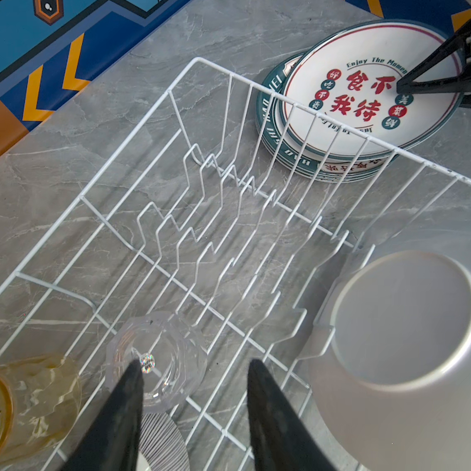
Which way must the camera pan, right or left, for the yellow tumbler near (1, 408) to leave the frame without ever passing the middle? Right
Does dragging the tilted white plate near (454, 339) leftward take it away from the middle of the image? No
